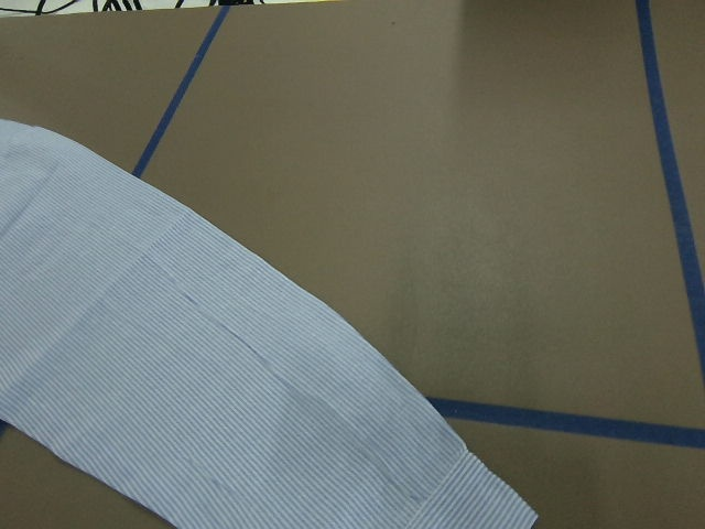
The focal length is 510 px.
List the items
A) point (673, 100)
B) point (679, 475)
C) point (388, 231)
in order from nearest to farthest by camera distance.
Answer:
point (679, 475) < point (388, 231) < point (673, 100)

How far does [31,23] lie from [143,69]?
20.8cm

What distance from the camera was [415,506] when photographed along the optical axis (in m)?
0.251

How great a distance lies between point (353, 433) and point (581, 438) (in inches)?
4.61

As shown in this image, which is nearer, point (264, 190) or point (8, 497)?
point (8, 497)

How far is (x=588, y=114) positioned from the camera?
0.377m

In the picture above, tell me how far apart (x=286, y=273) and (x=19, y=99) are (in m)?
0.371

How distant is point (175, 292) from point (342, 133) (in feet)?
0.579

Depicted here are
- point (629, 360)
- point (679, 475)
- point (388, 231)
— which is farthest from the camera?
point (388, 231)

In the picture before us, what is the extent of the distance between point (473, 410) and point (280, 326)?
4.90 inches

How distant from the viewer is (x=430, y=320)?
306 mm

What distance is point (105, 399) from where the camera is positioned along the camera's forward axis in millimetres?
307

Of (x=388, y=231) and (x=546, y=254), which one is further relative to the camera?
(x=388, y=231)

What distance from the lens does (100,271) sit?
364 millimetres

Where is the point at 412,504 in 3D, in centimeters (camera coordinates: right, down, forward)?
(2.9, 11.9, 25.2)

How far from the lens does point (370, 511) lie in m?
0.252

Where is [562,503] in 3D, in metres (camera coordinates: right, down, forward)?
(0.100, 0.116, 0.245)

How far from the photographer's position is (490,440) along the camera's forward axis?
0.868 feet

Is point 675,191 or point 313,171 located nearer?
point 675,191

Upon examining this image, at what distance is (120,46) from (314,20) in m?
0.206

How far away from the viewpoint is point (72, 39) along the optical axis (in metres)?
0.551

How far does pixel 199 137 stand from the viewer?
16.92 inches

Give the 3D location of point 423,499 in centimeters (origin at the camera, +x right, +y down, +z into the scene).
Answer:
(3.4, 11.7, 25.2)
